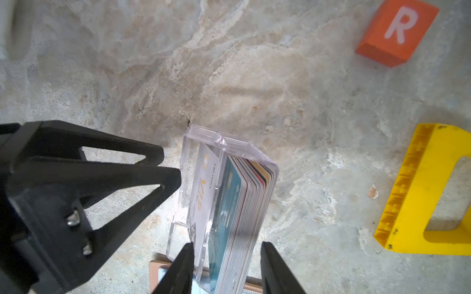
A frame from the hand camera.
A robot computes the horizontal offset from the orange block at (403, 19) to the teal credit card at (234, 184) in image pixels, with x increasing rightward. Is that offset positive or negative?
negative
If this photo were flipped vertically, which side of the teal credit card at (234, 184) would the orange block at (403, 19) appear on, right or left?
right
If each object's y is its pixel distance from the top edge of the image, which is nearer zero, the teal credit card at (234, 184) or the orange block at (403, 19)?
the orange block
